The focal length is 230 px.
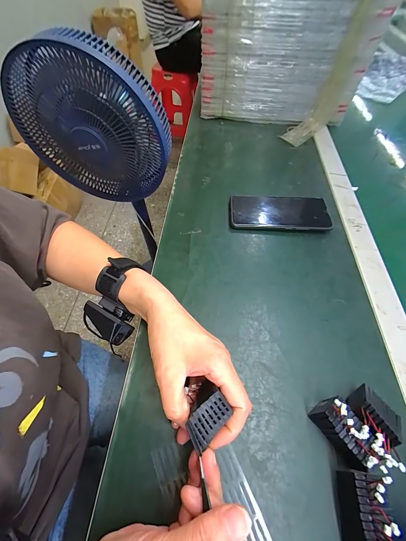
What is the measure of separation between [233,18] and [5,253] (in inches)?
21.23

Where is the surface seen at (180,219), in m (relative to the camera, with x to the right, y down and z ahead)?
(-0.037, -0.084, 0.375)

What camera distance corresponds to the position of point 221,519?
14.4cm

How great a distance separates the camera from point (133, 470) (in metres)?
0.210

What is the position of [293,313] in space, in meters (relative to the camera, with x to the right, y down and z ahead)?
(0.117, 0.056, 0.293)

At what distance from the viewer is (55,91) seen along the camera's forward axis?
0.391 m

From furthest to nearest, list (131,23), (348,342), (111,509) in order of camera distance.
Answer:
(131,23) > (348,342) > (111,509)

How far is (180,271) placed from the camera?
0.326 metres

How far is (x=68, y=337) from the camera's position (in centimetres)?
45.7

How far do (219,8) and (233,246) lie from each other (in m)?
0.438

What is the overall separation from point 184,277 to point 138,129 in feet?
0.989

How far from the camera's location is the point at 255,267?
0.332m

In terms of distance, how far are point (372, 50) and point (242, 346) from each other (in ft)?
2.056

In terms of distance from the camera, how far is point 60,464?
302 mm

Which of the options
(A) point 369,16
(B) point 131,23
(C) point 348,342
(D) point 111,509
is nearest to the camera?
(D) point 111,509

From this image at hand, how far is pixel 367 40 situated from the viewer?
42.8 cm

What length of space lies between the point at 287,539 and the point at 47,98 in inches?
26.16

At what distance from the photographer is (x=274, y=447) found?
22.0 centimetres

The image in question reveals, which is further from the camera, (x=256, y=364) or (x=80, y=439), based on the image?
(x=80, y=439)

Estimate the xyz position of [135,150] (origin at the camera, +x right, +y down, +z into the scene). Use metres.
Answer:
(-0.138, -0.244, 0.464)

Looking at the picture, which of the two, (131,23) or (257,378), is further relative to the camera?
(131,23)

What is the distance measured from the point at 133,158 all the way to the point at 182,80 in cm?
122.7

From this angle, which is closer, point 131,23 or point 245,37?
point 245,37
